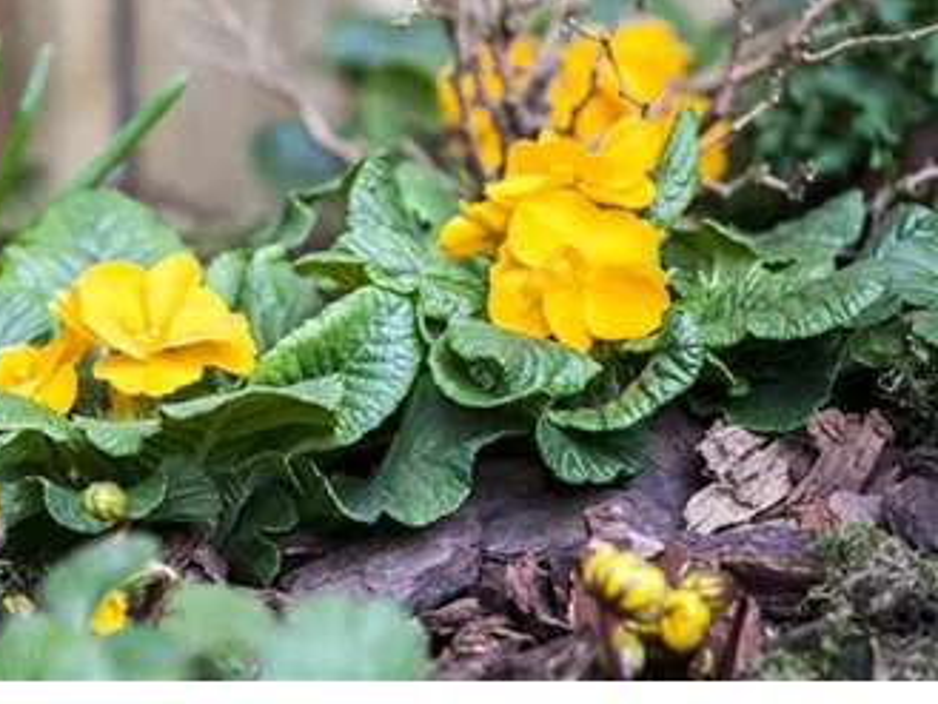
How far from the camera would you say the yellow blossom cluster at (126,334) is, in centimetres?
70.7 cm.
